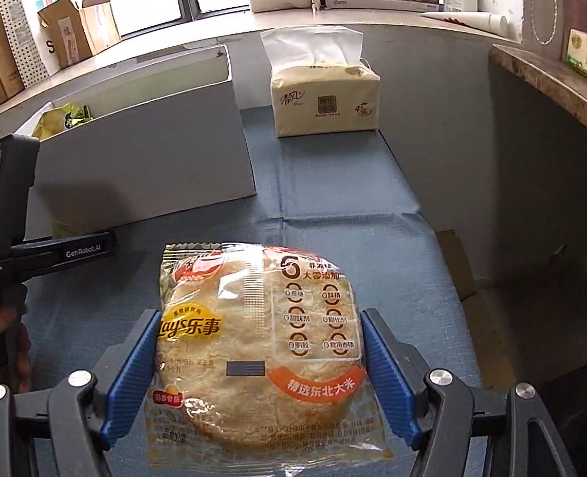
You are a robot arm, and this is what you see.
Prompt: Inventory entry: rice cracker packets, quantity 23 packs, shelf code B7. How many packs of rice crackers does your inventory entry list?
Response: 23 packs

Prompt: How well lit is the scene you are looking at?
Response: Fairly well lit, with daylight from behind

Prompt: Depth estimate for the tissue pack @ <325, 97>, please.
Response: 356 millimeters

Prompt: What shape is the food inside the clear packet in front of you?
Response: It is round and flat, like a disc.

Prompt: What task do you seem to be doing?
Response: Gripping a snack packet

